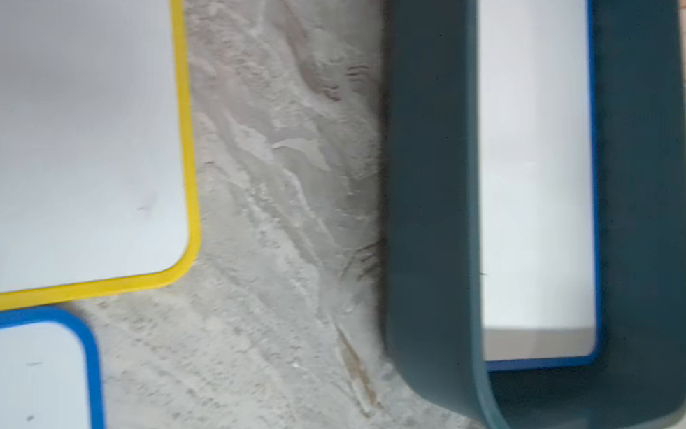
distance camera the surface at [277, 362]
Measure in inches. 8.8
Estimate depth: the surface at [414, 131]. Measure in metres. 0.244
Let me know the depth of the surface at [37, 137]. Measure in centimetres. 16.0
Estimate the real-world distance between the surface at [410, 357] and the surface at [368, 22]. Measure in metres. 0.177
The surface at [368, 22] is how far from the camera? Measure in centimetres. 28.2
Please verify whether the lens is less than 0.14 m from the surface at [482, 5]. No
